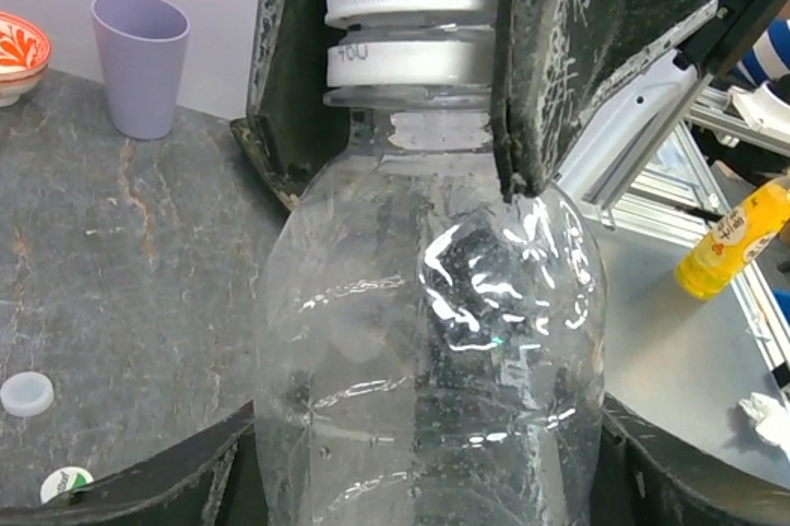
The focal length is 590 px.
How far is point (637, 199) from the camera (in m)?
0.955
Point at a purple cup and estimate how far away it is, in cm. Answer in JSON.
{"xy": [140, 30], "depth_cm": 60.1}
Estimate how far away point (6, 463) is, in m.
0.405
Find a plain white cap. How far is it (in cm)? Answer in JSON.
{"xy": [27, 394], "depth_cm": 42.9}
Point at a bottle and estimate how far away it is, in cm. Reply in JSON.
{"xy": [748, 229], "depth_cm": 75.1}
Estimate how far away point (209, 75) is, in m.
0.729
